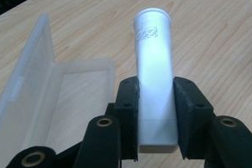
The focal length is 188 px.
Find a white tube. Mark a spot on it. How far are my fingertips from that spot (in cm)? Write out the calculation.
Where the fingertips would meet: pixel (153, 99), depth ≈ 11.4 cm
White tube: pixel (153, 74), depth ≈ 10.4 cm
Forward = object depth − fingertip depth = 10.4 − 11.4 = -1.0 cm
Right of the fingertips ≈ -0.1 cm
Down from the fingertips ≈ -1.5 cm
Total distance = √(forward² + right² + down²) = √((-1.0)² + (-0.1)² + (-1.5)²) = 1.8 cm
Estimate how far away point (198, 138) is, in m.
0.077
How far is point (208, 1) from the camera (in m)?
0.288
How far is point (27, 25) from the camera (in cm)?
31.8
